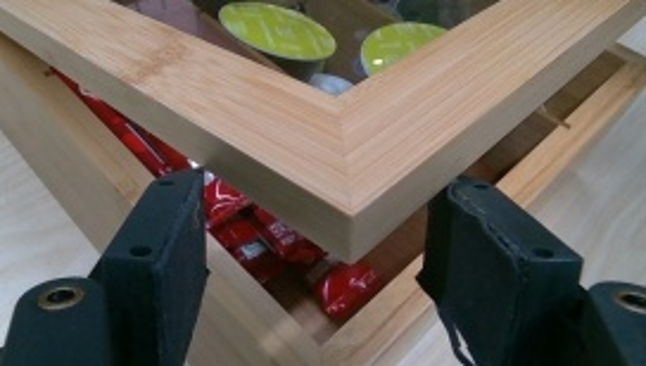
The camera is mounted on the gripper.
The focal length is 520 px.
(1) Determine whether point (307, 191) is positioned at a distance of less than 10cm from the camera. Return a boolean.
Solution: true
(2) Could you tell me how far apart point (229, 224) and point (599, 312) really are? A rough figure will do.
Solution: approximately 14cm
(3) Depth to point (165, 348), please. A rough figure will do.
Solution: approximately 7cm
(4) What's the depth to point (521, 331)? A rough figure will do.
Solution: approximately 7cm
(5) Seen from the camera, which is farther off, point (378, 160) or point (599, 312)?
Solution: point (378, 160)
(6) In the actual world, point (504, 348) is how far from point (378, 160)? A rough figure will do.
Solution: approximately 3cm
